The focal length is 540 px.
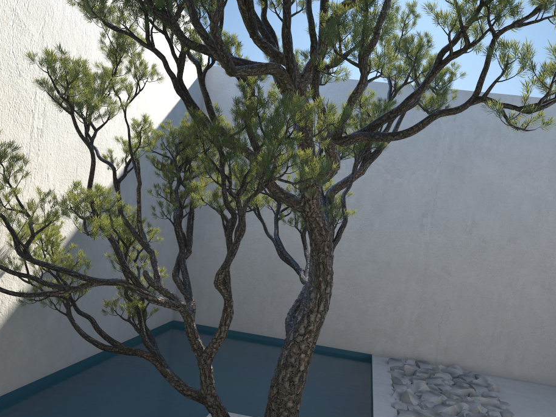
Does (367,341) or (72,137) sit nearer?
(72,137)

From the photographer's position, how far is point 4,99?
2.85 m

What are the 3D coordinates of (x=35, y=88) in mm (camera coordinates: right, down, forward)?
(-1356, -671, 3085)

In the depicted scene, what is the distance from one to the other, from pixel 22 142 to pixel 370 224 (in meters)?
3.44

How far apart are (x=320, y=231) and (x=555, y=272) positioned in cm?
354

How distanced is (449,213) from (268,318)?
2.14 metres

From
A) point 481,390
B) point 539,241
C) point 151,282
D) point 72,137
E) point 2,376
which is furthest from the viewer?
point 539,241

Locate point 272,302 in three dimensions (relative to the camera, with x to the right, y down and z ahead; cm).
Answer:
(-6, 98, 561)

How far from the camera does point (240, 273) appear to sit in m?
5.69

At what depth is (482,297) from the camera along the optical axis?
5262 mm

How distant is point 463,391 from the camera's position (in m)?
4.39

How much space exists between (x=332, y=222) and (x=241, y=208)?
0.72 m

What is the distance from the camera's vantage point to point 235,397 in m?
3.70

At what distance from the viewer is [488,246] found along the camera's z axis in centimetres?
528

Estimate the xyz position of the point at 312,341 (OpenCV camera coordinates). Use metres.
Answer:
(0.17, 0.64, 2.56)

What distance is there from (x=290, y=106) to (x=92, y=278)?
4.01 feet

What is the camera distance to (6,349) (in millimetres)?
3074

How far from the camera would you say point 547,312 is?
516 cm

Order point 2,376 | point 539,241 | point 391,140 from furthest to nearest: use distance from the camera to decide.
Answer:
1. point 539,241
2. point 2,376
3. point 391,140

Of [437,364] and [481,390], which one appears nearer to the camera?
[481,390]

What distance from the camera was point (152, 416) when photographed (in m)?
3.18

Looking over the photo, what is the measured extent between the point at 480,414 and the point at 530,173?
8.38ft

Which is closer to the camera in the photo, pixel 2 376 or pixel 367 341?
pixel 2 376
